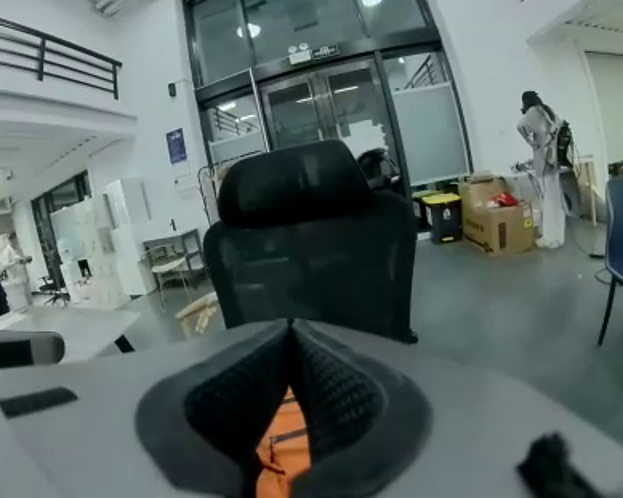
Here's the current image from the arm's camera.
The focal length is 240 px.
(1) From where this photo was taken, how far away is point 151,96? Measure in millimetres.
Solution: Approximately 2648 millimetres.
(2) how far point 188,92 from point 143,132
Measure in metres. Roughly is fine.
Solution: approx 0.93 metres
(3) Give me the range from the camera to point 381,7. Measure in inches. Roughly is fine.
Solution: About 90 inches.
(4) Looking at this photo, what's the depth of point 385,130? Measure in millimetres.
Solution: 2791 millimetres, roughly.
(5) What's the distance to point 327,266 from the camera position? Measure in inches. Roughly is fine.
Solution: About 22 inches from the camera.
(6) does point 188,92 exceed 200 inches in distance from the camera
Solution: no
